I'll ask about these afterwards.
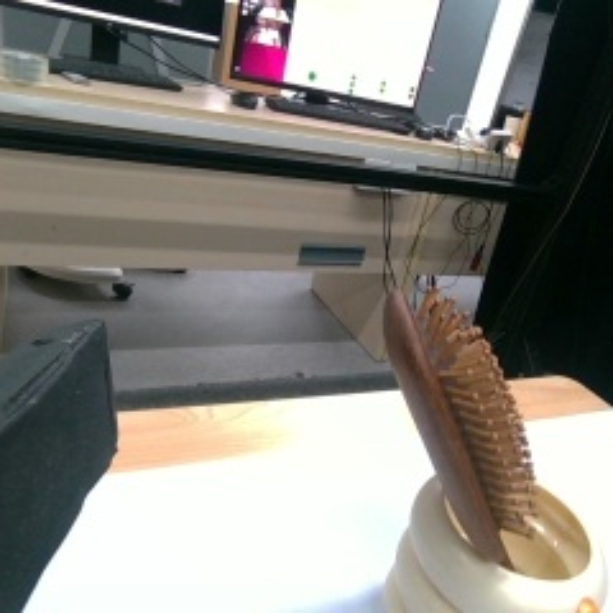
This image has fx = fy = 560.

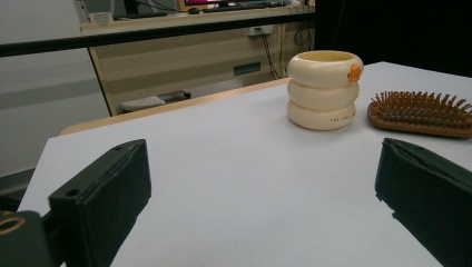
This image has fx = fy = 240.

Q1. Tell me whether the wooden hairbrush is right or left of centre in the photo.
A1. right

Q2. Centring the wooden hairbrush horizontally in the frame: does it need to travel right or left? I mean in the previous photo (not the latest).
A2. left

